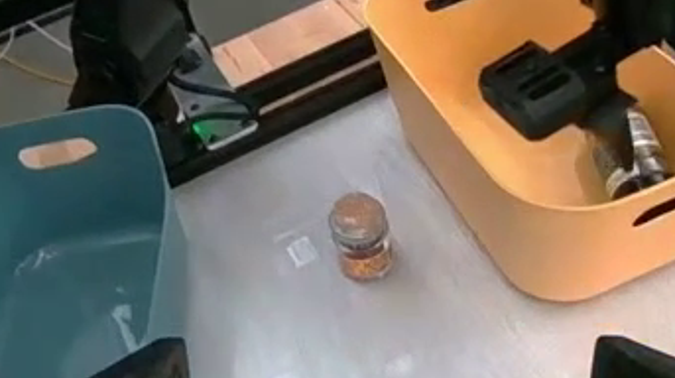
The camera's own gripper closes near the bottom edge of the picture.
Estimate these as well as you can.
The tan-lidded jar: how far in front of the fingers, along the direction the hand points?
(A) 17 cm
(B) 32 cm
(B) 32 cm
